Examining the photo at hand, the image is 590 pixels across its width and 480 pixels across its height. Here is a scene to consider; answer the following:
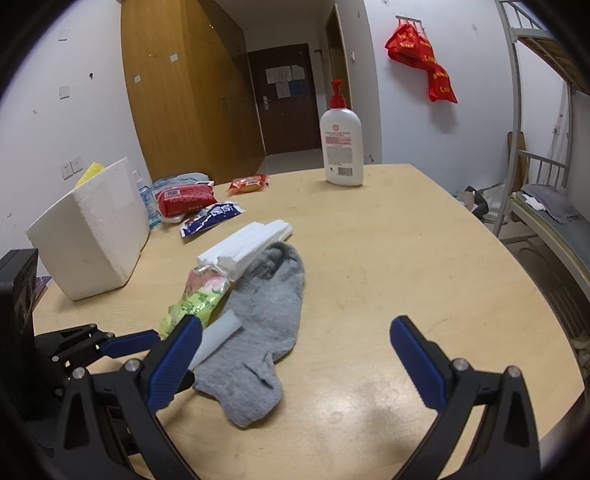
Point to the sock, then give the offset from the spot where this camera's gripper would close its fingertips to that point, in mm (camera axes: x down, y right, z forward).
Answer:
[266, 321], offset (23, -26, 57)

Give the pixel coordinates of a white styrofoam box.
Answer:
(92, 229)

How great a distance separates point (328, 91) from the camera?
289.2 centimetres

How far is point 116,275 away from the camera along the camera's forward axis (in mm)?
247

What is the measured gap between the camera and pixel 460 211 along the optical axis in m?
0.29

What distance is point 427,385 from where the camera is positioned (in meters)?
0.07

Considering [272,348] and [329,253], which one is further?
[329,253]

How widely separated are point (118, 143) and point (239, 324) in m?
1.78

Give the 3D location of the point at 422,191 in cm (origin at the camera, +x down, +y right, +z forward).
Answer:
(-11.2, 23.5, 36.3)

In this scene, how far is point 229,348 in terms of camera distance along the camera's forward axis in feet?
0.56

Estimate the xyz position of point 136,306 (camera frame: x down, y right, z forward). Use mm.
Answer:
(69, -201, 228)

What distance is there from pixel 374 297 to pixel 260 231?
153mm

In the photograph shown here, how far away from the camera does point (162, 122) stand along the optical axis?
1302 mm

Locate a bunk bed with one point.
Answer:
[514,92]

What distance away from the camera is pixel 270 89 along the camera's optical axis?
3131mm

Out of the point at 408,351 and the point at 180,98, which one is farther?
the point at 180,98

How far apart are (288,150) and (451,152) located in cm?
305.0

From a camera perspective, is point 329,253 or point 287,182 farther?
point 287,182

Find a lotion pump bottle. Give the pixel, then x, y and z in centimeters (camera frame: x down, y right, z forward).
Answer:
[341, 144], at (-18.6, 8.0, 35.7)

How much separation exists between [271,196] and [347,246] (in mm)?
209

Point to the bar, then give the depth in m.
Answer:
(218, 338), 0.172 m

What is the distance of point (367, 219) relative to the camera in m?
0.31
